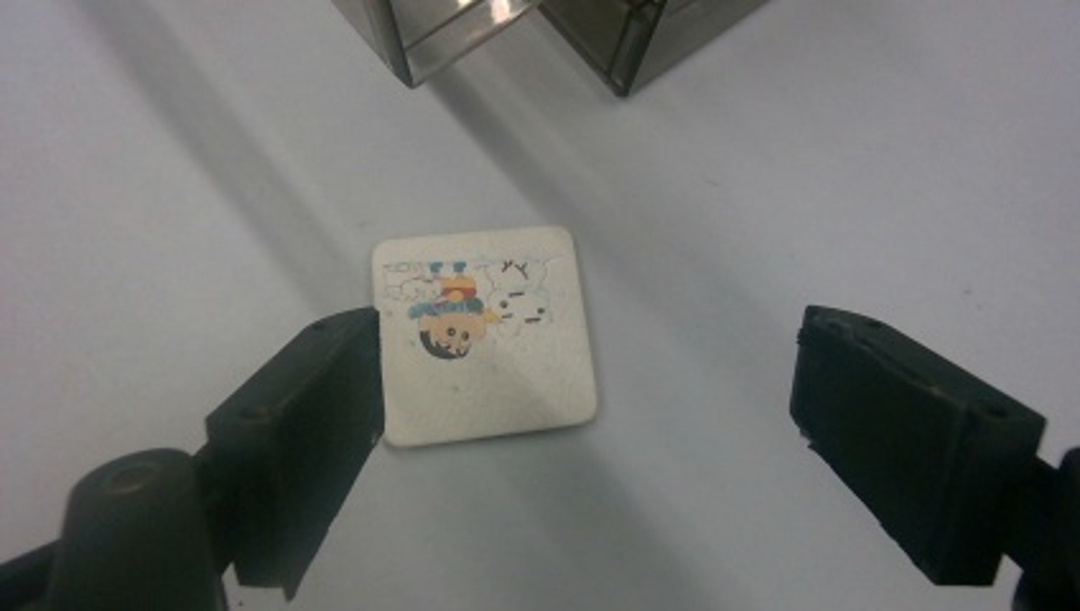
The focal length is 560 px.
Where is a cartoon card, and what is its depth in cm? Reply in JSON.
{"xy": [477, 291], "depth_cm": 16.0}
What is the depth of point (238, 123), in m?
0.17
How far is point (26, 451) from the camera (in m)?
0.14
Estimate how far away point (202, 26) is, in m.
0.17
